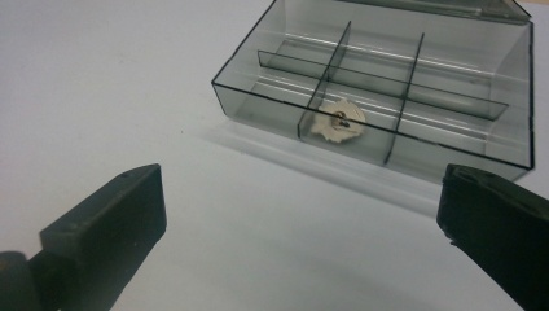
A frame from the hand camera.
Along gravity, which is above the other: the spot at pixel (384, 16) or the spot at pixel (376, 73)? The spot at pixel (384, 16)
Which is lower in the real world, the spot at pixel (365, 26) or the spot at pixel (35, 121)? The spot at pixel (35, 121)
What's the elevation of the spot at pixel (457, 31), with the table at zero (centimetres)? 3.2 centimeters
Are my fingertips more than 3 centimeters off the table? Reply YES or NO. YES
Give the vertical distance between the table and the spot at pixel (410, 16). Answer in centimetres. 3.7 centimeters
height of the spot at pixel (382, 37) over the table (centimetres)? 1.6 centimeters
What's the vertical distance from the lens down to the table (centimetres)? 16.9 centimeters
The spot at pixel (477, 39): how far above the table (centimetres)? 2.8 centimeters
